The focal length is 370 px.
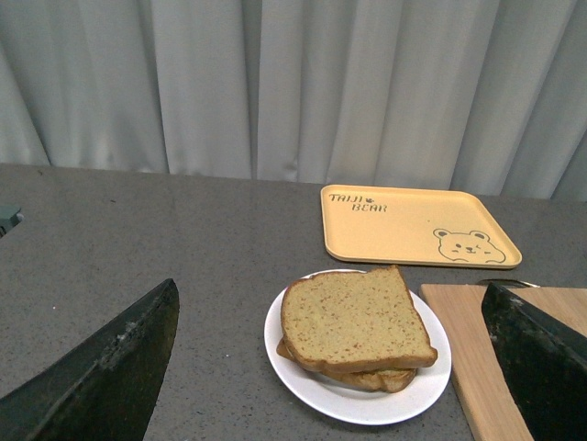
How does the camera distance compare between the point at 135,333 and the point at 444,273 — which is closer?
the point at 135,333

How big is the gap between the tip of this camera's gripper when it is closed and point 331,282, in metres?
0.313

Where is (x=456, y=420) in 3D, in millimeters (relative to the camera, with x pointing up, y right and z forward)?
(-189, 159, 354)

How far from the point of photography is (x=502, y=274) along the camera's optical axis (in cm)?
55.2

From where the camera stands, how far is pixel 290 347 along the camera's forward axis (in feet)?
1.144

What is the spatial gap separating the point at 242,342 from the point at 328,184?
0.421 m

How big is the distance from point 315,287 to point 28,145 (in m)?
0.703

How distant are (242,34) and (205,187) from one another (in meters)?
0.285

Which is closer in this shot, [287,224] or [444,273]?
[444,273]

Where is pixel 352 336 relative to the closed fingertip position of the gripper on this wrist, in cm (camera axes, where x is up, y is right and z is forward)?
(-8.8, 4.8, 25.2)

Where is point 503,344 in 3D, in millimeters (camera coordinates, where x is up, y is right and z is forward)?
(-29, 51, 88)

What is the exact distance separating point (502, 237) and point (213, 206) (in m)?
0.507

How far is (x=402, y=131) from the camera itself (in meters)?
0.688

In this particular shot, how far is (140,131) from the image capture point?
2.397 feet

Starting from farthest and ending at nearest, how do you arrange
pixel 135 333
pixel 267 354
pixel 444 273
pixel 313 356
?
pixel 444 273 > pixel 267 354 > pixel 313 356 > pixel 135 333

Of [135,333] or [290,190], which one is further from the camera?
[290,190]

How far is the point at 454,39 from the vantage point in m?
0.592

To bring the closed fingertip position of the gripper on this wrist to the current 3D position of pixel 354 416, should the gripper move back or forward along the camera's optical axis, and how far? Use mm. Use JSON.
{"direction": "forward", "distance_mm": 223}

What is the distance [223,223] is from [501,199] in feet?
1.861

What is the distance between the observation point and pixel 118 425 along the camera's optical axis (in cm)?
7.2

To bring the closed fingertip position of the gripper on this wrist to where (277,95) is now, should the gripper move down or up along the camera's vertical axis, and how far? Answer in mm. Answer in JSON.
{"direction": "up", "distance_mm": 254}

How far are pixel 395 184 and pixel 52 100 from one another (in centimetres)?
69.8

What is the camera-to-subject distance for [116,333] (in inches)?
2.93

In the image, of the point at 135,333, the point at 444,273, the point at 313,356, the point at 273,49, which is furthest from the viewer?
the point at 273,49

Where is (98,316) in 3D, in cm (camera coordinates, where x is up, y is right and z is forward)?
(-10.9, -23.4, 43.9)

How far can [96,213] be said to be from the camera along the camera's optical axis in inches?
24.80

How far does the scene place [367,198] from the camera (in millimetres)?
716
